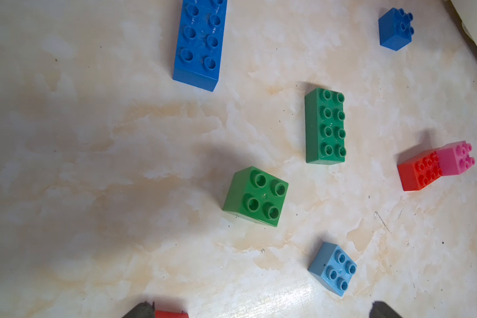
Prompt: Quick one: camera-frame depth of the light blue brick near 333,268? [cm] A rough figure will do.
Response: 20

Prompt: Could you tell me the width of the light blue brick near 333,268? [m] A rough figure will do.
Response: 0.04

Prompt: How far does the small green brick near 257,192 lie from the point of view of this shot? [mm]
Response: 152

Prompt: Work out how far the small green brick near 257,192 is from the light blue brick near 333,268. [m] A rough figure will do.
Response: 0.10

